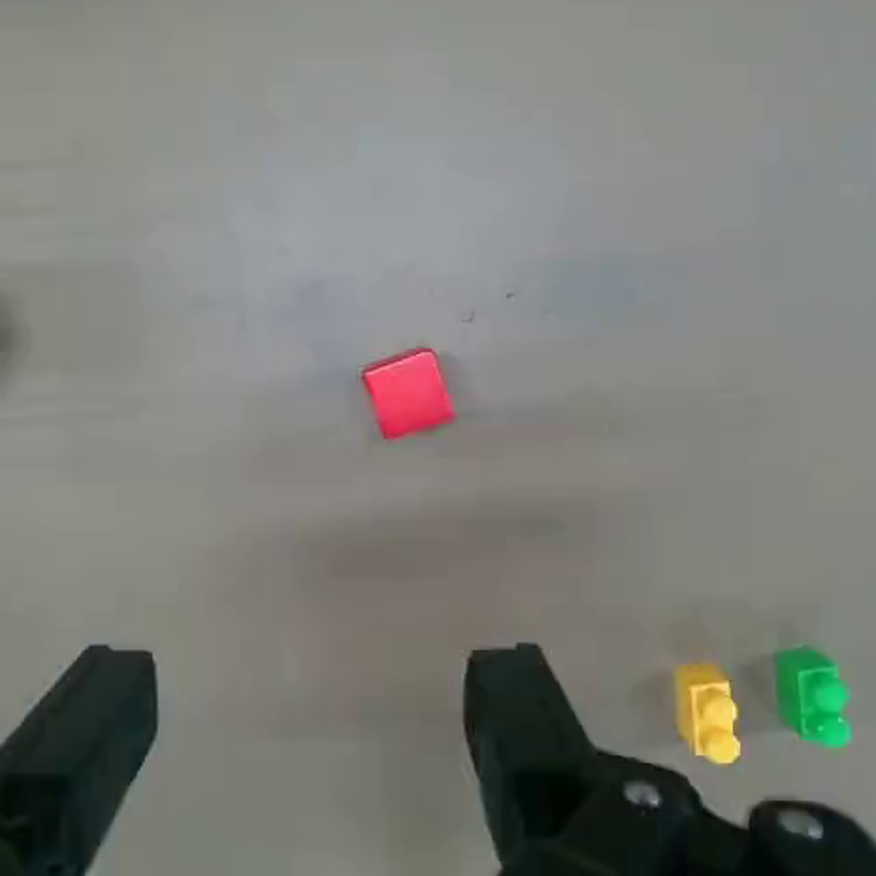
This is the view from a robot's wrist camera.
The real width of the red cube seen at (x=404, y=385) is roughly 0.050 metres.
